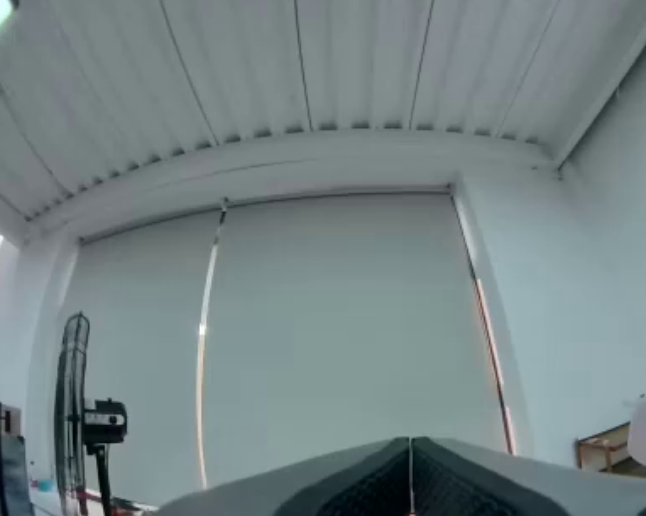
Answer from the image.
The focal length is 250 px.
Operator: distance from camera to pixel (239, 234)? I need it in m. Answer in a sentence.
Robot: Its depth is about 1.89 m.
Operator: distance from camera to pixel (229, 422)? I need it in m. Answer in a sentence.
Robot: Its depth is about 1.25 m.
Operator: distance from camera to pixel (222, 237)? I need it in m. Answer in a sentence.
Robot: Its depth is about 1.91 m.
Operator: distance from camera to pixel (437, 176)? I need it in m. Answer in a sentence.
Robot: Its depth is about 1.83 m.
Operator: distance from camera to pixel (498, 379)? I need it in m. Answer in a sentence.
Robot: Its depth is about 1.09 m.
